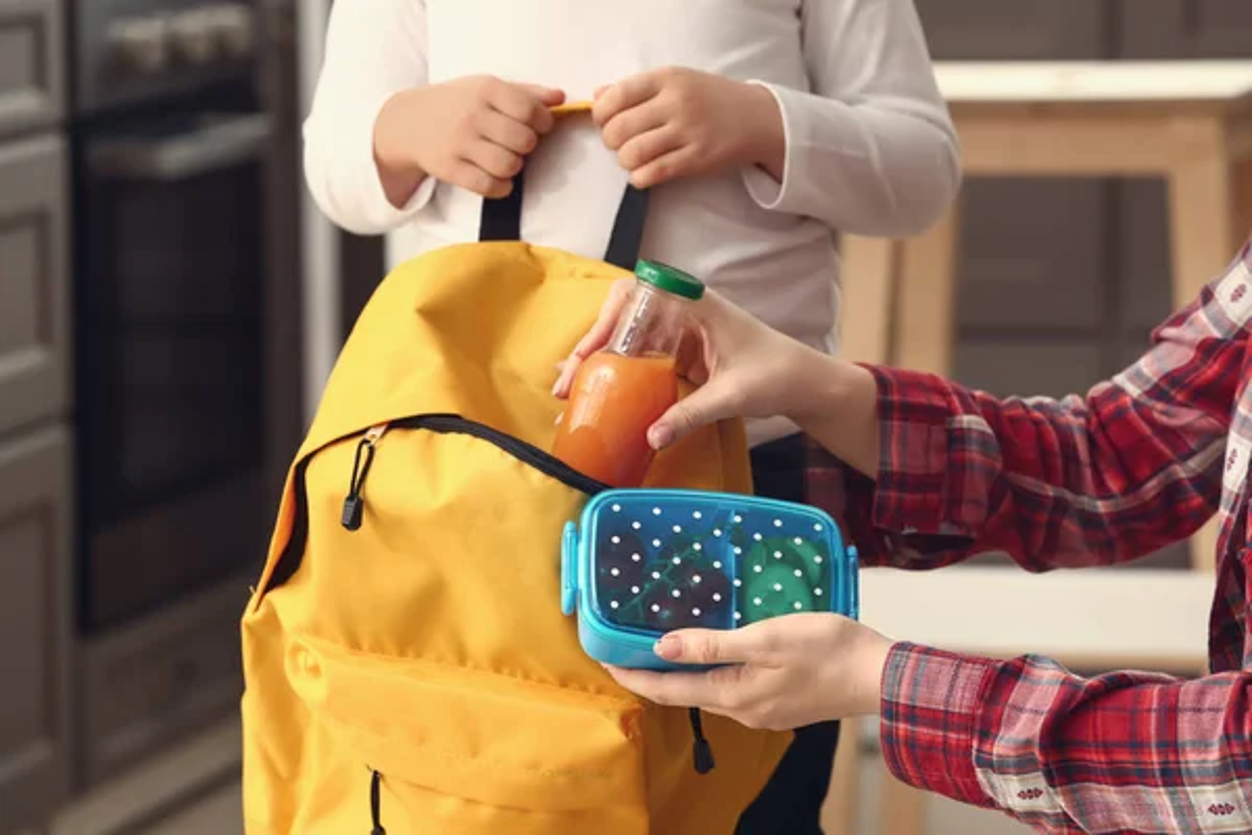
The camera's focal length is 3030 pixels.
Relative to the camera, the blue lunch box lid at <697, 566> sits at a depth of 1.6 metres.
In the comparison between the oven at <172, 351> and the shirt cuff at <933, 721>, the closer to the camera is the shirt cuff.
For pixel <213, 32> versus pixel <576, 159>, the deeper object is pixel <213, 32>.
